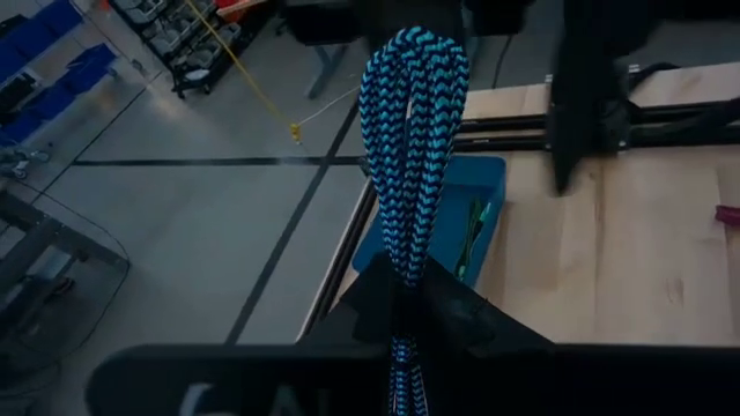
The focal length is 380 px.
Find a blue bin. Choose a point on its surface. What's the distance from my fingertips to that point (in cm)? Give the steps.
Where the fingertips would meet: pixel (407, 277), depth ≈ 11.0 cm
Blue bin: pixel (52, 102), depth ≈ 447.1 cm
Ahead = object depth - fingertip depth = 447.1 - 11.0 = 436.1 cm
Right of the fingertips ≈ -387.2 cm
Down from the fingertips ≈ -133.9 cm
Total distance = sqrt(ahead^2 + right^2 + down^2) = sqrt(436.1^2 + (-387.2)^2 + (-133.9)^2) = 598.4 cm
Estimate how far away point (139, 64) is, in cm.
507.2
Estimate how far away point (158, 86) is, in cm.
465.9
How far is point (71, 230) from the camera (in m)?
2.401
